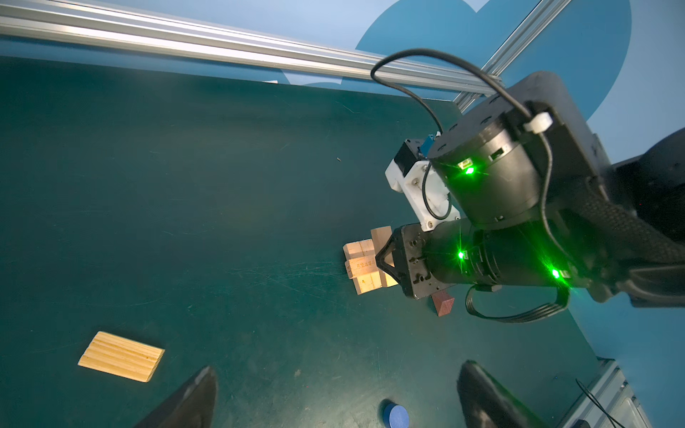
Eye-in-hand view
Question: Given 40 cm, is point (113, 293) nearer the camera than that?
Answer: yes

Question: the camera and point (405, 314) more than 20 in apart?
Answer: no

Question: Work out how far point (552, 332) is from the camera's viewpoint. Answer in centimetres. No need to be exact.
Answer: Approximately 51 cm.

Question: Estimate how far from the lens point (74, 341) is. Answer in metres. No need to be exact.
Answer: The depth is 0.24 m.

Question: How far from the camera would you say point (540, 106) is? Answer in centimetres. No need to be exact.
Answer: Its depth is about 11 cm.

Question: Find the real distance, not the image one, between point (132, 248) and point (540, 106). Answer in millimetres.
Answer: Looks like 379 mm.

